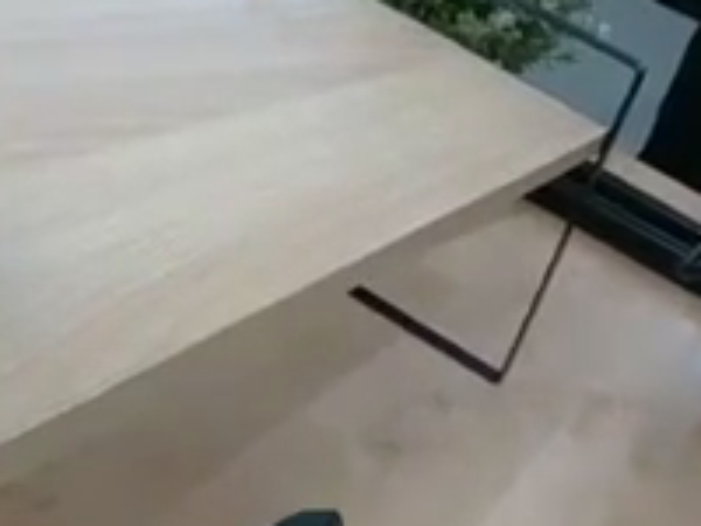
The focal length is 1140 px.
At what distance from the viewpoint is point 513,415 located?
55.8 centimetres

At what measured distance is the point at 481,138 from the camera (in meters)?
0.455

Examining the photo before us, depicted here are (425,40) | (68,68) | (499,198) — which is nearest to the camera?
(68,68)

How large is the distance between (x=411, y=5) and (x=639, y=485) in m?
0.298

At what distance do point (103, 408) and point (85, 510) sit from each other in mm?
184

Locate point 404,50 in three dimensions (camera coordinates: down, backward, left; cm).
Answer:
(-9.3, -51.3, -2.6)

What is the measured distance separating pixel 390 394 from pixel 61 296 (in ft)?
0.918

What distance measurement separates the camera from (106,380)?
26.4cm

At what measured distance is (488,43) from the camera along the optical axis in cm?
66.5

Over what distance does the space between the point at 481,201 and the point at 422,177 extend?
0.077 ft

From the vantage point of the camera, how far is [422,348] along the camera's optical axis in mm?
586

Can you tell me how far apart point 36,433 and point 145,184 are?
4.42 inches

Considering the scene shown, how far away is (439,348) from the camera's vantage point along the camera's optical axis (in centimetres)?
59.0

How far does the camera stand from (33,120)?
0.354 m

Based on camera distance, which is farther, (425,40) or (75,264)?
(425,40)

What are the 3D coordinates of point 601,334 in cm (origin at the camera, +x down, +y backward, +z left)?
(4.2, -65.5, -14.8)

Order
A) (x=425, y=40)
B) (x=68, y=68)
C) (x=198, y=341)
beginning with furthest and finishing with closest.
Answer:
1. (x=425, y=40)
2. (x=68, y=68)
3. (x=198, y=341)

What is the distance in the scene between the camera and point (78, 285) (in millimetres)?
291

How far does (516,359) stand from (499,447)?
0.083 metres

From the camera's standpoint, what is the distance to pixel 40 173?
33.0 centimetres

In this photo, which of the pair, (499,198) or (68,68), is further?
(499,198)

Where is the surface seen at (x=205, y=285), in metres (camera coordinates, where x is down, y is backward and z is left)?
(0.006, -0.307, 0.036)

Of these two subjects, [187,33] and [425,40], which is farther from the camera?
[425,40]
